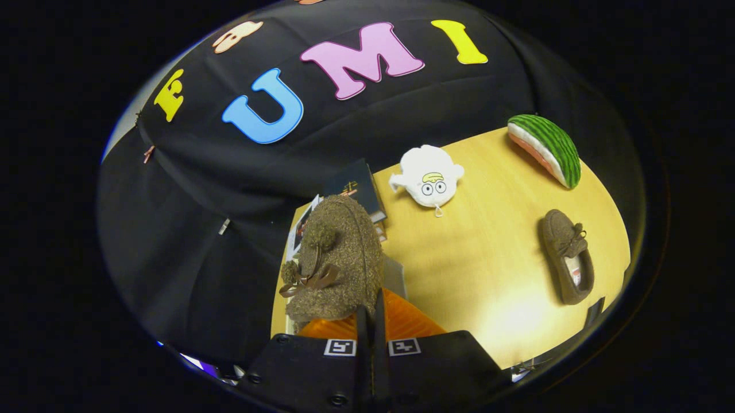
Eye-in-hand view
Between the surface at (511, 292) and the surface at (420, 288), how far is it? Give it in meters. approx 0.204 m
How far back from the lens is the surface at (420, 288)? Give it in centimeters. Roughly 38.0 cm.
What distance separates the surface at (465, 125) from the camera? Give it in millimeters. It's roughly 675 mm from the lens.
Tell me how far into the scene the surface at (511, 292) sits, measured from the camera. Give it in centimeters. The camera is 26.2 cm from the surface at (511, 292).
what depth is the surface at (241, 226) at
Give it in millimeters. It's about 926 mm away.
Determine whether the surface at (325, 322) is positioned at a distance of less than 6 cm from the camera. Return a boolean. false
